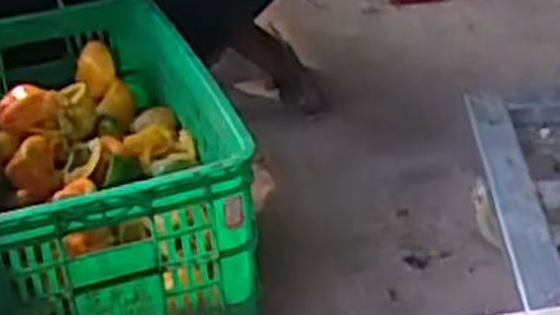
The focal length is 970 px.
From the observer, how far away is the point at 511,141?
1249mm

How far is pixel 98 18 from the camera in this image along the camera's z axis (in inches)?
50.72

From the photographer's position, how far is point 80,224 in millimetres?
1005

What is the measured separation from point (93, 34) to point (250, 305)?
16.56 inches

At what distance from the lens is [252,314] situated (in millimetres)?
1190

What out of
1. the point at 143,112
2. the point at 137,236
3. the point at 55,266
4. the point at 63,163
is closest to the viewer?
the point at 55,266

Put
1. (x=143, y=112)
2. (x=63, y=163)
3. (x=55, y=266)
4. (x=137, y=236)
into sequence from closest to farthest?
(x=55, y=266) < (x=137, y=236) < (x=63, y=163) < (x=143, y=112)

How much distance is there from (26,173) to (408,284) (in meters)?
0.54

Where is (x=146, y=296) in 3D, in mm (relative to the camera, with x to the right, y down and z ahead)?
(-152, 158, 1096)

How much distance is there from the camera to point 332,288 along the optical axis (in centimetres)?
136.2

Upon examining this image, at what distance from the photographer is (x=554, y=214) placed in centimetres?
111.5

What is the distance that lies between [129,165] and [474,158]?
24.36 inches

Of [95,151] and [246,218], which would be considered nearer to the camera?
[246,218]

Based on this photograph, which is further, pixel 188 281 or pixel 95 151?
pixel 95 151

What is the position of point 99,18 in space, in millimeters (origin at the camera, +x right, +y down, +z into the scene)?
(-238, -183, 1285)

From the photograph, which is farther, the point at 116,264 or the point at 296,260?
the point at 296,260

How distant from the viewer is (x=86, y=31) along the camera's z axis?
4.194 ft

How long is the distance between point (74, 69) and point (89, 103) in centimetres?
5.0

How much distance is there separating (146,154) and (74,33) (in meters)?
0.18

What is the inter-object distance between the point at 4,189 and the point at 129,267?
23.9cm

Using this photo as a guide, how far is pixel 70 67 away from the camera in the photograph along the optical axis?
4.323 ft

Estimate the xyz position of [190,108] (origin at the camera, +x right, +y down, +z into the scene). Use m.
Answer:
(-0.125, -0.068, 1.358)

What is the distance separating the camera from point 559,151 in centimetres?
130.7
